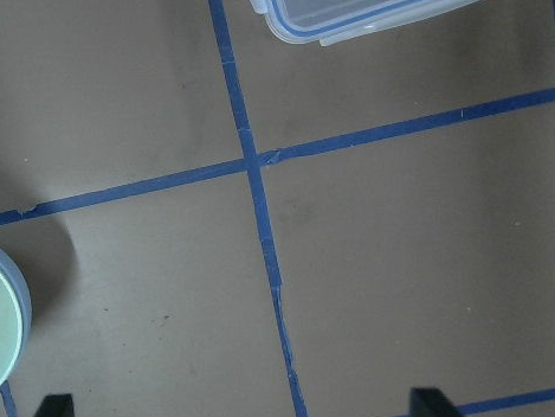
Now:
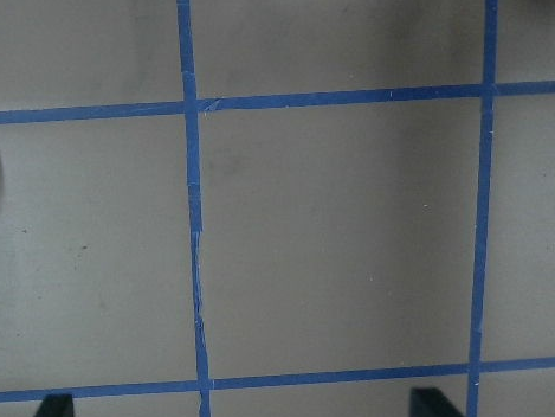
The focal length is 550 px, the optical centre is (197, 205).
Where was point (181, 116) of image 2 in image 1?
[243, 174]
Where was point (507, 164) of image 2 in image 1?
out of view
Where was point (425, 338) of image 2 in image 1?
[538, 361]
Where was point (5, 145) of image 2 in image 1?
[75, 229]
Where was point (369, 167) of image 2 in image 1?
[450, 194]
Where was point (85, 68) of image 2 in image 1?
[141, 142]
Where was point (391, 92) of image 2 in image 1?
[461, 113]
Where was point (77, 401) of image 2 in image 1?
out of view
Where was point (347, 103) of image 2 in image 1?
[415, 132]
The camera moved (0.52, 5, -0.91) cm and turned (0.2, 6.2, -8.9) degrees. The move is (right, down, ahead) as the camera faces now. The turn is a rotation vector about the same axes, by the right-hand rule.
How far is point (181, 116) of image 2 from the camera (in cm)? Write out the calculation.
In image 1: (243, 174)
Lens distortion: small
Corrected for the turn = (243, 174) rotated by (-0.2, -6.2, 8.9) degrees = (188, 179)
Parallax in y = 179 − 116 = 63 px
Pixels from centre = 179 − 205 = -26 px
Depth = (focal length × move down − pixels from centre × move ahead) ÷ parallax = (550 × 5 − (-26) × (-0.91)) ÷ 63 = (2750 − 23.66) ÷ 63 = 2726.34 ÷ 63 = 43.3 cm
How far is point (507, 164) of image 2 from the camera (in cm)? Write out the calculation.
In image 1: out of view, so can't triangulate
Depth ≈ 44.6 cm
